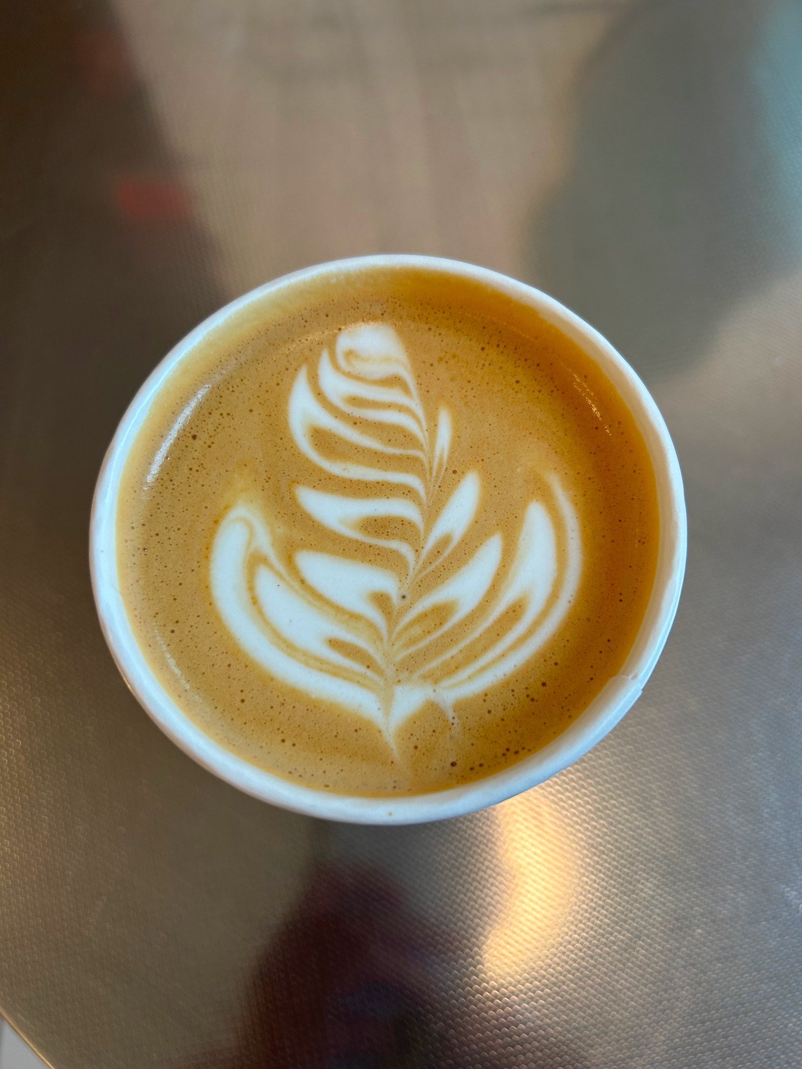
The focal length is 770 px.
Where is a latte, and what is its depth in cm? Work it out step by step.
Location: (386, 531)
Edges: (121, 582), (651, 480)
Span in pixels = √((651 − 121)² + (582 − 480)²) = 540 px
True span ≈ 7.8 cm
Distance = focal length × true span / span in pixels = 770 × 7.8 / 540 = 11.1 cm
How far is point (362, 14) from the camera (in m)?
0.17
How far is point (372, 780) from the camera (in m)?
0.10
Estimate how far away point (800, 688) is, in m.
0.13
